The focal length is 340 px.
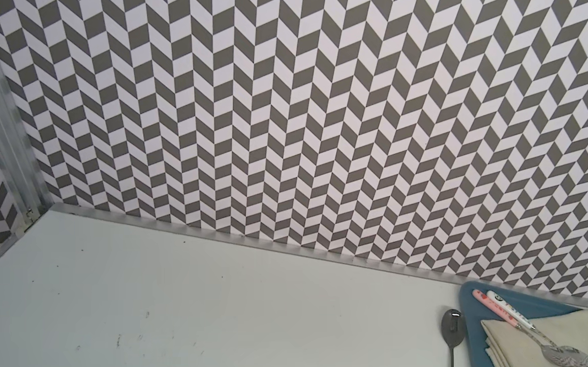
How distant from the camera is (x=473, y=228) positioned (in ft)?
1.809

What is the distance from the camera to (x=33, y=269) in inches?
19.65

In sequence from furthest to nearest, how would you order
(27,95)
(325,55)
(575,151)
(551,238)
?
(551,238) > (27,95) > (575,151) > (325,55)

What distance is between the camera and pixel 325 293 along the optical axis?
53.6cm

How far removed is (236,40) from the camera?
1.411 feet

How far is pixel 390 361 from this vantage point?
0.462 m

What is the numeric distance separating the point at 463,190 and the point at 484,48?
201 mm

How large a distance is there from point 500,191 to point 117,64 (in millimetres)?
573

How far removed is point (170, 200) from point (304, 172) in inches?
9.01

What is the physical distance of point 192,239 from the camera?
22.97 inches

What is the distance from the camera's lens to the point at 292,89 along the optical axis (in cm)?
45.7

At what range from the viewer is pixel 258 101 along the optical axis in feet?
1.543

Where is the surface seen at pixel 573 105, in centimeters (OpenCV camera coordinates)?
(37.4, -9.9, 42.4)

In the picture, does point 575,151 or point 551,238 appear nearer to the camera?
point 575,151

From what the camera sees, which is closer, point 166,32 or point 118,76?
point 166,32

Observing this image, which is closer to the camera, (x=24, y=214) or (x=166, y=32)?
(x=166, y=32)

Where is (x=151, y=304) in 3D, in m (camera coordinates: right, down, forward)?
(-0.192, 0.158, 0.481)

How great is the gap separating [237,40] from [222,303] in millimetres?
336

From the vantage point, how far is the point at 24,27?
0.453 meters

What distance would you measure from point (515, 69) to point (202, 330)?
1.692 ft

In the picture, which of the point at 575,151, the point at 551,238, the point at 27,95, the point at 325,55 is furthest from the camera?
the point at 551,238

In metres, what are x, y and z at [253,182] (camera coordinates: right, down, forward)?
(-0.058, 0.001, 0.544)

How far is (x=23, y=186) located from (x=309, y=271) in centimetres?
45.6
